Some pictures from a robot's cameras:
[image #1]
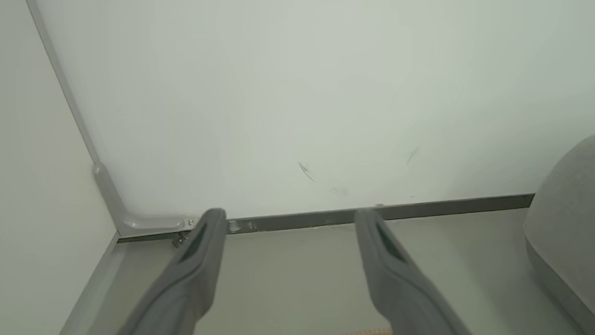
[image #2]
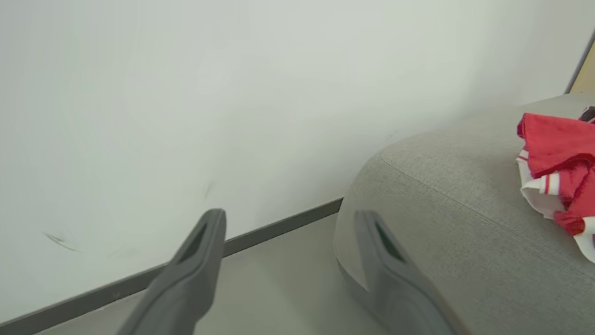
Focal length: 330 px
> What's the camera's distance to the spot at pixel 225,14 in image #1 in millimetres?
approx. 654 mm
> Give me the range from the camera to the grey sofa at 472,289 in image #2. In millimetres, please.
approx. 395 mm
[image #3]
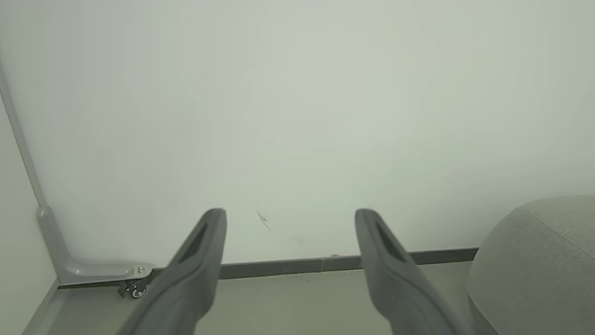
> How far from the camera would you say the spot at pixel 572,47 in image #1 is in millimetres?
approx. 698 mm
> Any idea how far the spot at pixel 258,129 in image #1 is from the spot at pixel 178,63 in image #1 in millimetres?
approx. 215 mm
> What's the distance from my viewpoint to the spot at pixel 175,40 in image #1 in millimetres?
approx. 672 mm
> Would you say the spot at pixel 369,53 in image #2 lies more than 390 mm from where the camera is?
yes
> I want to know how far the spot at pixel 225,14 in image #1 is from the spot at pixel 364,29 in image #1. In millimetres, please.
approx. 279 mm
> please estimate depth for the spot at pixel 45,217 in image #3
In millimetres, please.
approx. 686 mm
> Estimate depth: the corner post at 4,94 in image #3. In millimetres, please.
approx. 612 mm
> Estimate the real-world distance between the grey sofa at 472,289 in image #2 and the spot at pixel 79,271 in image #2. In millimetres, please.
approx. 646 mm
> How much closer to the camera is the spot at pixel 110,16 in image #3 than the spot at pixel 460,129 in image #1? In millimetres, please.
171 mm
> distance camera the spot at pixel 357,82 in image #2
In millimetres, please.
approx. 777 mm
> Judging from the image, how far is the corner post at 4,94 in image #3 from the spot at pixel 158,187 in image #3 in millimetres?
approx. 334 mm
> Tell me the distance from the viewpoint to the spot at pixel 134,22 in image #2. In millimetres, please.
approx. 475 mm
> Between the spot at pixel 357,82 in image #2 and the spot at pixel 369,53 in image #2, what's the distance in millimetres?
approx. 68 mm
